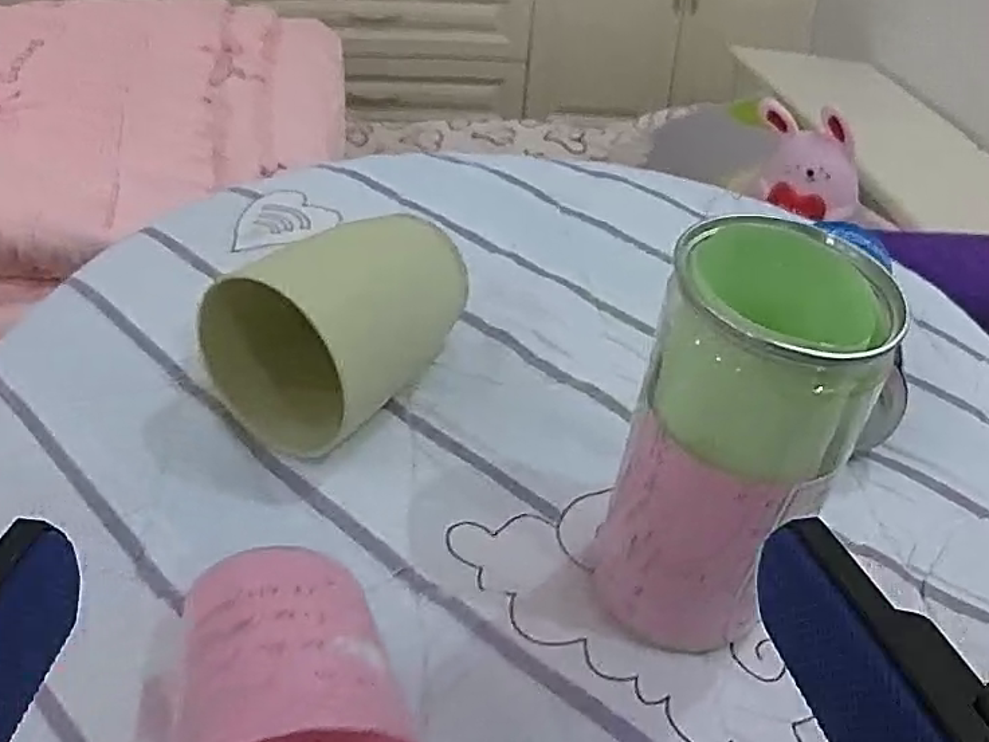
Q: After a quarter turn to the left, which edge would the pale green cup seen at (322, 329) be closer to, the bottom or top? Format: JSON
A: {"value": "bottom"}
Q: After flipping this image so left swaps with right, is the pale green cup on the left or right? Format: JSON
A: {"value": "right"}
